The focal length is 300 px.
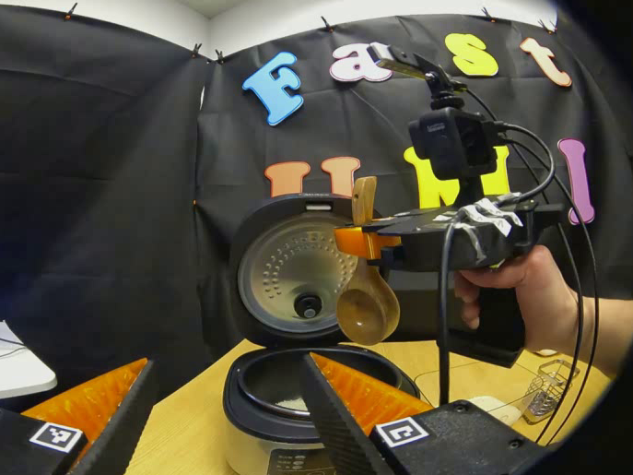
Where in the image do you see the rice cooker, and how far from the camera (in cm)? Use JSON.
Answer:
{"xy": [288, 421], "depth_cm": 22.3}

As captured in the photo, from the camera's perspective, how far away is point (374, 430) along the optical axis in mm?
75

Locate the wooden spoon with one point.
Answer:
(367, 291)

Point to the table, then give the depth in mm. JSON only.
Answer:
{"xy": [187, 457], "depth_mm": 258}

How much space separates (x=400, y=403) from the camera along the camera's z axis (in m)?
0.10

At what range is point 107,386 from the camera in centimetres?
8.6

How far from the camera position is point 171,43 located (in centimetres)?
85.1

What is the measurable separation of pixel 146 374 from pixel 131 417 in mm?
33

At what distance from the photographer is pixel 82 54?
53.9 cm

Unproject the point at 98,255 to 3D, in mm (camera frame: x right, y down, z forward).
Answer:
(-621, 63, 675)

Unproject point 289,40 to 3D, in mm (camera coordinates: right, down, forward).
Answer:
(-34, -889, 933)

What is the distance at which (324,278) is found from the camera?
40.3 cm

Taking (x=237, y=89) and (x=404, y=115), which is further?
(x=237, y=89)

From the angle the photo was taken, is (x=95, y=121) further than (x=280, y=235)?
Yes

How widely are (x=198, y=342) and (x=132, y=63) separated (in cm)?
118.7

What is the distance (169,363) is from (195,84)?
48.90 inches

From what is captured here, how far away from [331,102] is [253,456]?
1.02 meters

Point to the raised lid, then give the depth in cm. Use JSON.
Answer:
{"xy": [288, 268], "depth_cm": 38.5}

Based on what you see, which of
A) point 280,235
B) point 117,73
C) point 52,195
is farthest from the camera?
point 117,73

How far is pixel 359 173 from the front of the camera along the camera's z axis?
2.828ft

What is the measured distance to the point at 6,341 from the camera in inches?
13.25
